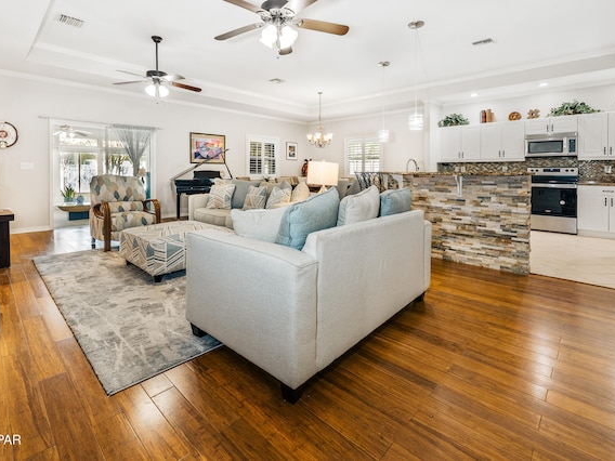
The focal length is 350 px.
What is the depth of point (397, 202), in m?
2.50
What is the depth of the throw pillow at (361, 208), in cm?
210.9
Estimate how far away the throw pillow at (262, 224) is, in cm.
198.4
